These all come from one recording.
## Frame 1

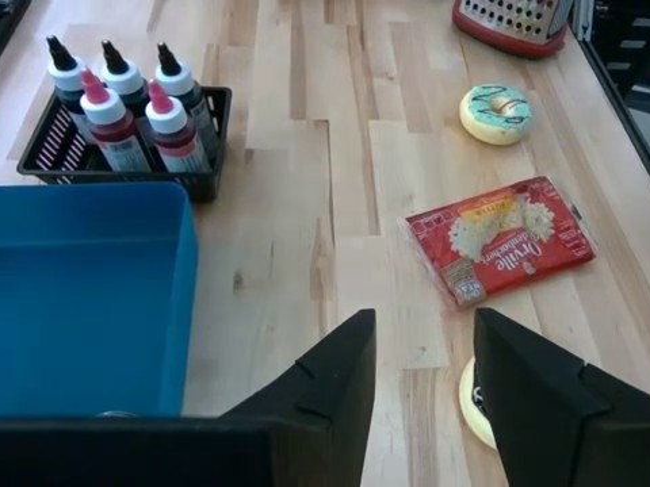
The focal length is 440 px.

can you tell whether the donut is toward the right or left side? Right
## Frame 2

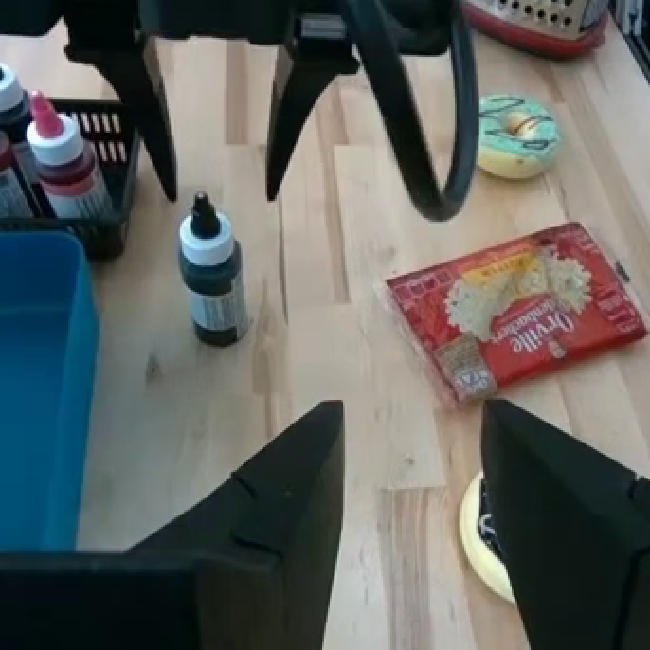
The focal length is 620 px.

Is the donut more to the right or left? Right
